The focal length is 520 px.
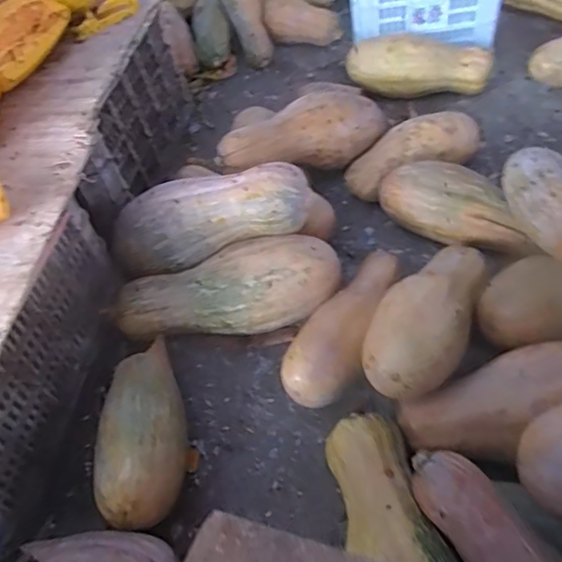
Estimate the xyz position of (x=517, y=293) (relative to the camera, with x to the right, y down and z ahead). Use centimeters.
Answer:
(34.1, 1.8, 75.7)

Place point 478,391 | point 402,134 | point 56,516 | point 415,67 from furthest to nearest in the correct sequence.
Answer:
point 415,67
point 402,134
point 56,516
point 478,391

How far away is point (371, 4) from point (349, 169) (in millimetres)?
467

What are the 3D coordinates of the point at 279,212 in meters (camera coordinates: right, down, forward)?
(-0.002, -0.107, 0.820)

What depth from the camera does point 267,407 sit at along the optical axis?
2.749 feet

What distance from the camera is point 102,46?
104.6 centimetres

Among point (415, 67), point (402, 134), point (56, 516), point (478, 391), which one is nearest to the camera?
point (478, 391)

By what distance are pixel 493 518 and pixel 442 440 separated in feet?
0.43

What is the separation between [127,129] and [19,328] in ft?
1.59

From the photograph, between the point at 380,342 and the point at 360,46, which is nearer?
the point at 380,342

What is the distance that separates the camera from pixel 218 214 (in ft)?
2.80

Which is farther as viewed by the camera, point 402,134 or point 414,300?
point 402,134

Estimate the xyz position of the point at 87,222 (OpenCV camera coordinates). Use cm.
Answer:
(-32.4, -9.8, 87.8)

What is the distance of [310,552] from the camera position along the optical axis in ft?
1.26

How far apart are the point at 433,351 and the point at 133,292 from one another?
0.50 m

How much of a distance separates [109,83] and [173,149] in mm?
274

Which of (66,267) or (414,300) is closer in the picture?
(414,300)

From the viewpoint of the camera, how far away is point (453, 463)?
607 mm

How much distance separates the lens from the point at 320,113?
1018 mm

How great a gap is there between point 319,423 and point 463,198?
17.43 inches

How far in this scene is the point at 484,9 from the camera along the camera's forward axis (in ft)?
3.98

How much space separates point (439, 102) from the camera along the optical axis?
1.24 meters

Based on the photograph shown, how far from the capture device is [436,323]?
66.8 centimetres
